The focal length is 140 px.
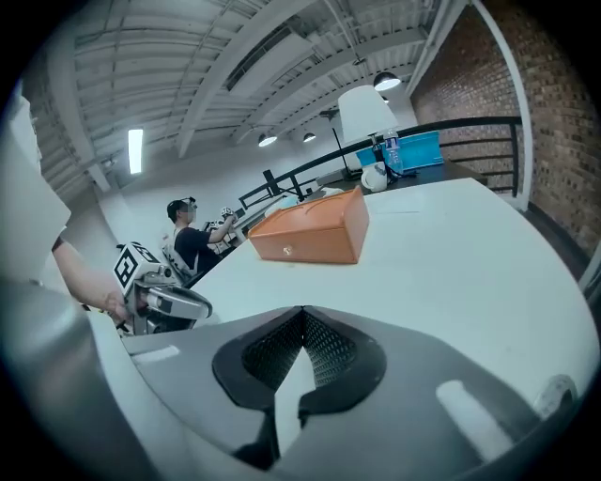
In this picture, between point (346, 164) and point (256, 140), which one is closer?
point (346, 164)

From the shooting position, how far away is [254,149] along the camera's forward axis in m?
4.255

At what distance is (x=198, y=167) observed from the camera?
320.3cm

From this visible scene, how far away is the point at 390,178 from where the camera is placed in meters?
0.480

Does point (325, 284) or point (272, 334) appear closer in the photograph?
point (272, 334)

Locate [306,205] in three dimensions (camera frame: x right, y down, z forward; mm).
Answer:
(13, -87, 363)

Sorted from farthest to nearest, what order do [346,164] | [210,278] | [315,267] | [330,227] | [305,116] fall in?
1. [305,116]
2. [346,164]
3. [210,278]
4. [315,267]
5. [330,227]

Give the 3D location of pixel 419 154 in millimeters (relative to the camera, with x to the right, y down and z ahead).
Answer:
(538, -386, 480)

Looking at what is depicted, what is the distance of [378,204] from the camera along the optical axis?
0.358 metres

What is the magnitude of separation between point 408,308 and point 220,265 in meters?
0.539

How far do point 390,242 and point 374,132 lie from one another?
45.7 cm

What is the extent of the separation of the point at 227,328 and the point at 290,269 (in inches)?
8.42

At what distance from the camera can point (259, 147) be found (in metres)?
4.365

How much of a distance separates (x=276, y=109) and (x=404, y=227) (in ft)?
16.610

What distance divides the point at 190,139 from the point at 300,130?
12.612 ft

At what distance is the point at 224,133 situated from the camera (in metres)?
3.575

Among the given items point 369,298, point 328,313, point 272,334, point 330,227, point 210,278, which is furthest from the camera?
point 210,278

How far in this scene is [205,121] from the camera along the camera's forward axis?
2550 mm

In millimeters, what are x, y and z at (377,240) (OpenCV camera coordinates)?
(136, 4, 237)

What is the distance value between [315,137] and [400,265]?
18.874 ft

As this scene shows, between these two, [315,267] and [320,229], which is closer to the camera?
[320,229]

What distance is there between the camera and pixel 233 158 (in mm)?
3818

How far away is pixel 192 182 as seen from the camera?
3107 millimetres
